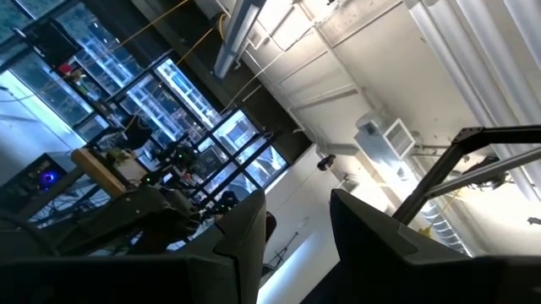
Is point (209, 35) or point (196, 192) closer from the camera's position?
point (196, 192)

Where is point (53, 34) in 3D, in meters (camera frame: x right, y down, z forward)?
(-3.008, -1.652, 3.712)

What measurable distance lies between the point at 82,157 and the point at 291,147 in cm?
416.8

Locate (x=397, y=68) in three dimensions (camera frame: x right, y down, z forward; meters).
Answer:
(1.237, -0.856, 2.710)

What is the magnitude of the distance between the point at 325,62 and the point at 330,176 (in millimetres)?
2646

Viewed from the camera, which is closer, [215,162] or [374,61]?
[374,61]

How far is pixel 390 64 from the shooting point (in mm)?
2739

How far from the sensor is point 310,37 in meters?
3.340

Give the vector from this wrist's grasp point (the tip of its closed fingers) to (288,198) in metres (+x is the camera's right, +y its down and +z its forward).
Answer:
(0.282, 0.806, 5.121)

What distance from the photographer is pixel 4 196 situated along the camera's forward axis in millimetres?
2053

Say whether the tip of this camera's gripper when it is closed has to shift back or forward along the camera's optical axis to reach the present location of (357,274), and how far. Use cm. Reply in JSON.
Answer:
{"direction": "back", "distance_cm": 2.9}

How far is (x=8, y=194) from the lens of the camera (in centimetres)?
205.5

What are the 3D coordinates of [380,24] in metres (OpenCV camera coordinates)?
(0.973, -1.185, 2.463)

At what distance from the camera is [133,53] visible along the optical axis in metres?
4.207

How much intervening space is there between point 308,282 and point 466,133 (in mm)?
4319

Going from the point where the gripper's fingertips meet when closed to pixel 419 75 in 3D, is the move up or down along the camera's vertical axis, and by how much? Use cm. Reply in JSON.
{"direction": "up", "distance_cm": 76.7}

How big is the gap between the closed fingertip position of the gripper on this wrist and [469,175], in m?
0.713

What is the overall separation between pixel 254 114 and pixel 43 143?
313.0 centimetres

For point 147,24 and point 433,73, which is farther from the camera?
point 147,24

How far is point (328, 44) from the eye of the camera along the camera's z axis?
319.7 centimetres

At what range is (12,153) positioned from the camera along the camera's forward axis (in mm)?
2651

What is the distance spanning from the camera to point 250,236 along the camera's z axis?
0.071m

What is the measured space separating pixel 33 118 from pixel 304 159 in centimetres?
423.4

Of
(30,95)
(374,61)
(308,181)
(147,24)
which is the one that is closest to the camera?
(374,61)

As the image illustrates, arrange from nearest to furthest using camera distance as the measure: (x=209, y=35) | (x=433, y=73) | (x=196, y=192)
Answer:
(x=433, y=73), (x=196, y=192), (x=209, y=35)

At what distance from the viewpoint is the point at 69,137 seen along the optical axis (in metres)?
3.700

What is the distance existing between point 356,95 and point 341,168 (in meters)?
2.141
